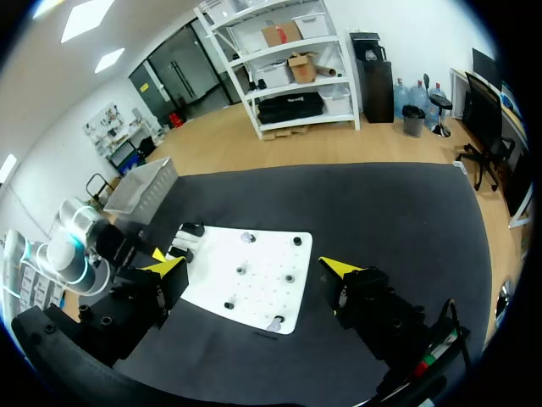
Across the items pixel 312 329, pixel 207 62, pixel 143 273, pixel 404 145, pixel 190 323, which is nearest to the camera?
pixel 143 273

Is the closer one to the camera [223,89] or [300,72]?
[300,72]

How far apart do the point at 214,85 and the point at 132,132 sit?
2702mm

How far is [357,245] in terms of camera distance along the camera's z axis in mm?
235

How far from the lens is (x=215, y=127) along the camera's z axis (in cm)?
303.9

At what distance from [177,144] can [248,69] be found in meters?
2.247

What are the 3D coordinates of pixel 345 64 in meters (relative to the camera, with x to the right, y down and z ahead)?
(0.766, -1.184, 1.114)

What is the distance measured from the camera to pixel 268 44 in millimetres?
1216

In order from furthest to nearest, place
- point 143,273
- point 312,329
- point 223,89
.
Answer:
point 223,89 > point 312,329 > point 143,273

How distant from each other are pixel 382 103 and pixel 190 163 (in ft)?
8.390

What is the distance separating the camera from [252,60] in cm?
166.9

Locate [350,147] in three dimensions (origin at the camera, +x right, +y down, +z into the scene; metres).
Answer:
(0.846, -0.473, 1.470)

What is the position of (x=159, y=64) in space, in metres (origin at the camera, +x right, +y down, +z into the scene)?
(-2.449, -3.302, 2.972)

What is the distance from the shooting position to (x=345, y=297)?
0.065 metres

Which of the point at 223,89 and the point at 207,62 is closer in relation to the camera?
the point at 207,62

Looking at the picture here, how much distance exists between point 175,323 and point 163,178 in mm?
445

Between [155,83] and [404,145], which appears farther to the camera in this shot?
[155,83]

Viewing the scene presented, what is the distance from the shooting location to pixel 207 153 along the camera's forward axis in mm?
2406

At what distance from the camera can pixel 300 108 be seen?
1.744m

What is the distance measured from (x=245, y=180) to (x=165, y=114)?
539.4 cm

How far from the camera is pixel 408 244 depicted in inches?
7.68

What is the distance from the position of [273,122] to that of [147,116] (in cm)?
453.0

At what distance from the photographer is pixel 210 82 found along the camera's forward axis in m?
3.351
